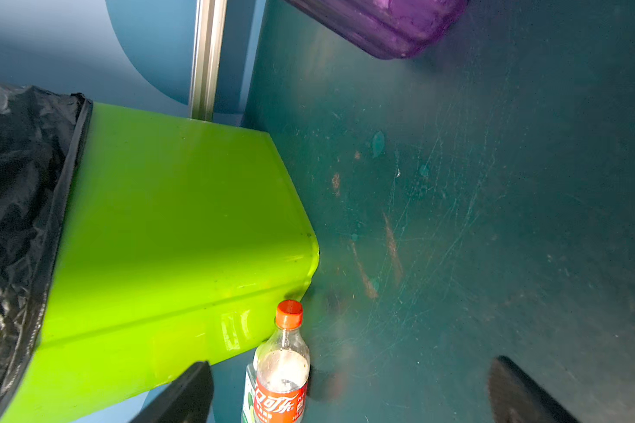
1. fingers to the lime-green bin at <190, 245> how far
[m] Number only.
0.212
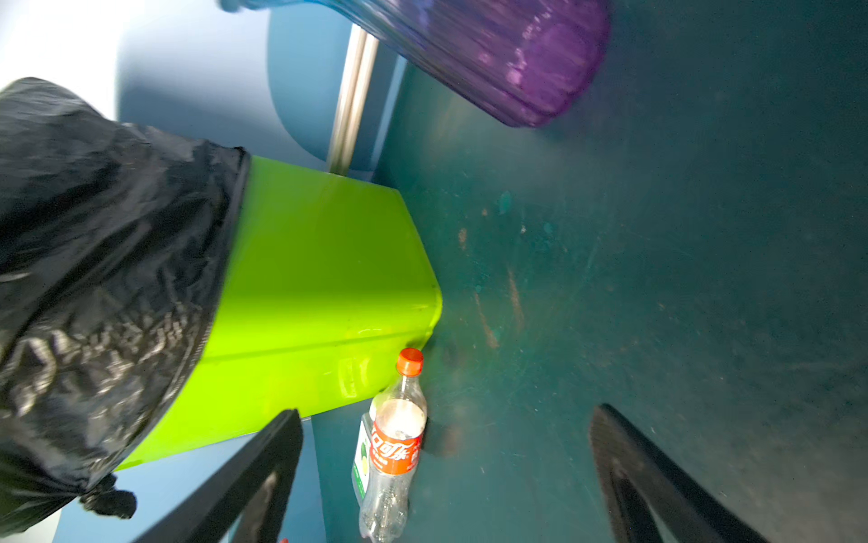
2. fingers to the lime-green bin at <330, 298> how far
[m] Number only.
0.222
